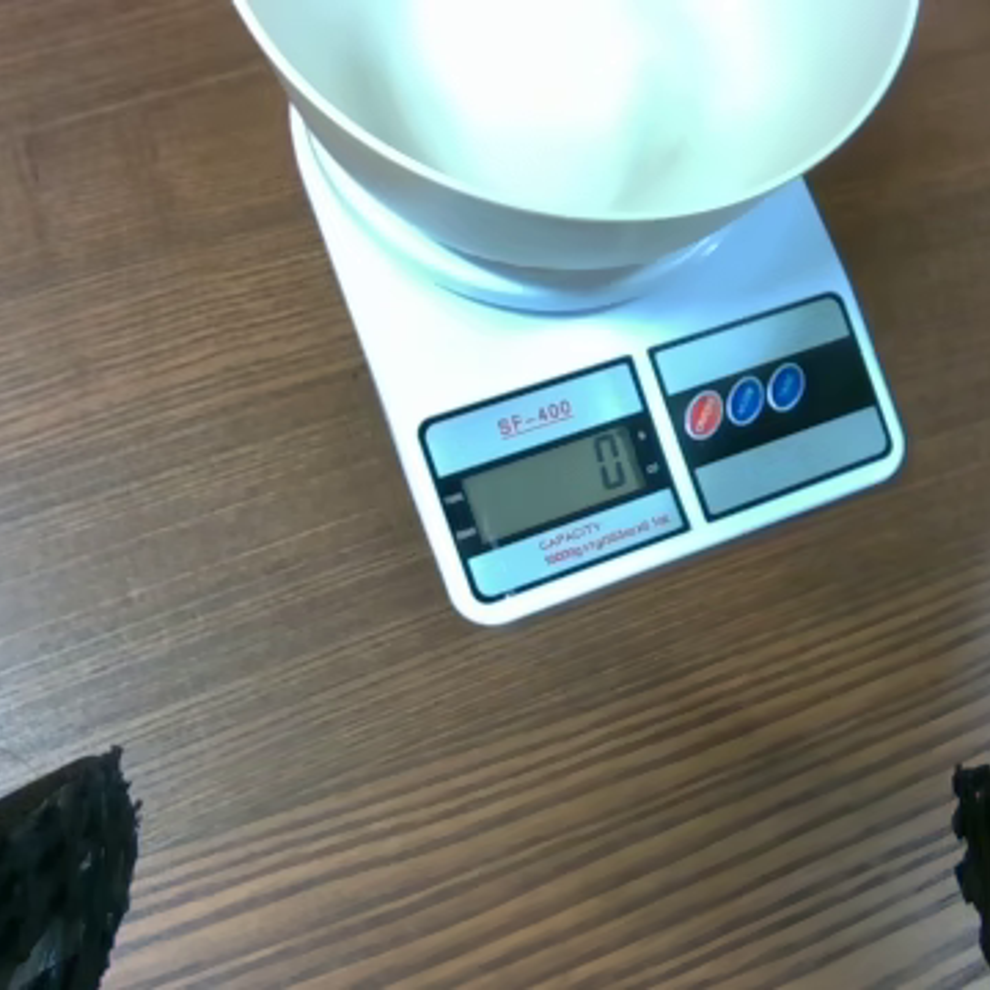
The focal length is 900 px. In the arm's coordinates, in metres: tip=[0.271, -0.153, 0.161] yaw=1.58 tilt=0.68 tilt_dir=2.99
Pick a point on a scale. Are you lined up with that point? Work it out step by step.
Scale: at (787, 413)
Spot straight below the gripper: (485, 737)
Offset right in the picture ≈ 0.090 m
Offset up in the picture ≈ 0.098 m
Picture right, in the arm's axes = (cos(yaw), sin(yaw)) = (cos(1.58), sin(1.58)) = (-0.009, 1.000)
Picture up, in the arm's axes = (-sin(yaw), cos(yaw)) = (-1.000, -0.009)
Move = offset right * picture right + offset up * picture up = 0.090 * (-0.009, 1.000) + 0.098 * (-1.000, -0.009) = (-0.099, 0.089) m
Target = tip + move = (0.271, -0.153) + (-0.099, 0.089) = (0.172, -0.064) m
Length of the move = sqrt((-0.099)^2 + 0.089^2) = 0.133 m
Lined up (within 0.02 m)? 0.133 >= 0.02, so no
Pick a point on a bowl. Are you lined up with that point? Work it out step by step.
Bowl: at (581, 114)
Spot straight below the gripper: (485, 737)
Offset right in the picture ≈ 0.021 m
Offset up in the picture ≈ 0.180 m
Picture right, in the arm's axes = (cos(yaw), sin(yaw)) = (cos(1.58), sin(1.58)) = (-0.009, 1.000)
Picture up, in the arm's axes = (-sin(yaw), cos(yaw)) = (-1.000, -0.009)
Move = offset right * picture right + offset up * picture up = 0.021 * (-0.009, 1.000) + 0.180 * (-1.000, -0.009) = (-0.180, 0.019) m
Target = tip + move = (0.271, -0.153) + (-0.180, 0.019) = (0.091, -0.134) m
Length of the move = sqrt((-0.180)^2 + 0.019^2) = 0.181 m
Lined up (within 0.02 m)? 0.181 >= 0.02, so no
